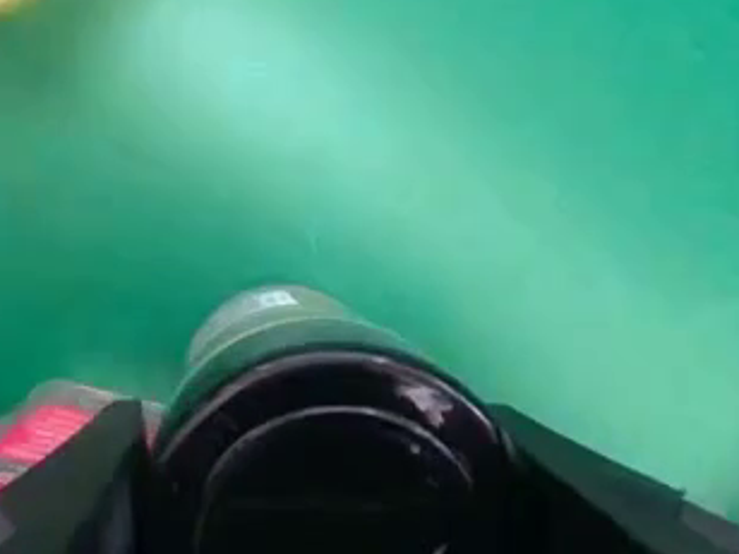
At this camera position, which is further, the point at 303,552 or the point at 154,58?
the point at 154,58

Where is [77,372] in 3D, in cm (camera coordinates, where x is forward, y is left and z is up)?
(18.6, 7.2, -2.4)

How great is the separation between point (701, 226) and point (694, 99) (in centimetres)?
3.0

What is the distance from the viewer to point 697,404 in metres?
0.203

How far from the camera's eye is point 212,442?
0.273ft

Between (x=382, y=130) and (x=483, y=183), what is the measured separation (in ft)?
0.089

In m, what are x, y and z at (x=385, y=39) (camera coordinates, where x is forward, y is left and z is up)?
(0.192, -0.003, 0.056)

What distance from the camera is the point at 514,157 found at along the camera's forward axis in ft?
0.643

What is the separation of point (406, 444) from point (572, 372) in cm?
12.3

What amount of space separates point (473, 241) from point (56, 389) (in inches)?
4.22

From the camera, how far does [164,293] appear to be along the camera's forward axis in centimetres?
18.8

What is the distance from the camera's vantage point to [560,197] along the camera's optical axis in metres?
0.198

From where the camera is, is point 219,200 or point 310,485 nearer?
point 310,485

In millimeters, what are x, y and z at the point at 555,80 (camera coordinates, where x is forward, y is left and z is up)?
(196, -43, 46)

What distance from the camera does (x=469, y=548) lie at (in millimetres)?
86

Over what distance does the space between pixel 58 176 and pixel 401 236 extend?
8.5 centimetres

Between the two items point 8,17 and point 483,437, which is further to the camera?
point 8,17

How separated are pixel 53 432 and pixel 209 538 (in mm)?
77

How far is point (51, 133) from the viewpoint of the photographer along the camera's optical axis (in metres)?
0.183

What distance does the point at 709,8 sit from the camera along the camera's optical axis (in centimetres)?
19.9

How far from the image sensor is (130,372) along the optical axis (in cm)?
18.7
